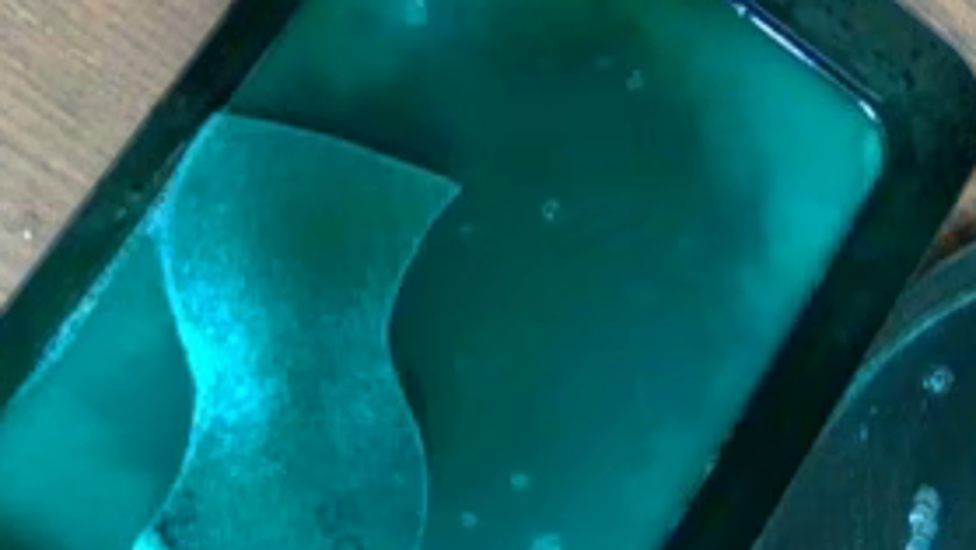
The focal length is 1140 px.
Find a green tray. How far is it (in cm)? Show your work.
Location: (529, 190)
Endpoints: (148, 117), (777, 497)
Size in the image = √((777 − 148)² + (497 − 117)²) = 735 px
Real size ≈ 19.0 cm
Distance = focal length × real size / size in the image = 1140 × 19.0 / 735 = 29.5 cm
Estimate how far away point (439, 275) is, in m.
0.320
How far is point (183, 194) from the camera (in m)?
0.304
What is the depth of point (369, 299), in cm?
31.3
